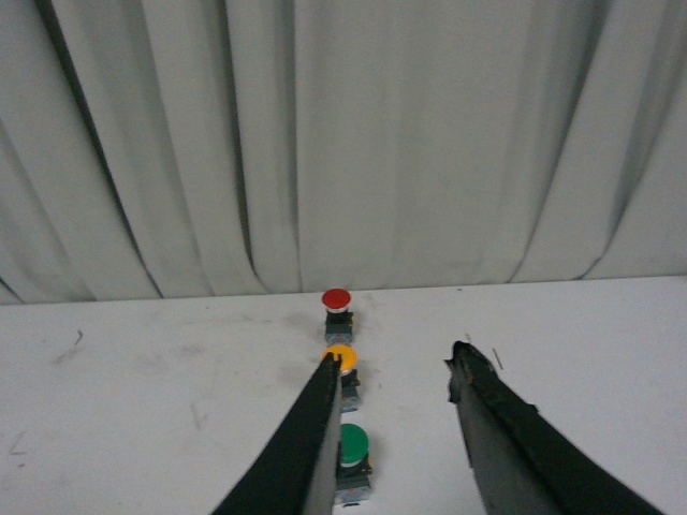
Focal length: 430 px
Prompt: Distance of the red button at (337,312) from the lens? In centimeters, please.
Response: Around 55.5 centimeters

Prompt: Is point (98,256) nearer to the point the photo was taken from than point (24,168)?
Response: Nope

Prompt: how far away is point (56,341) from the camera in this shot
In centimeters, please.
Response: Around 62.3 centimeters

Prompt: Please verify whether the lens is less than 20 centimeters from point (456,19).
Response: Nope

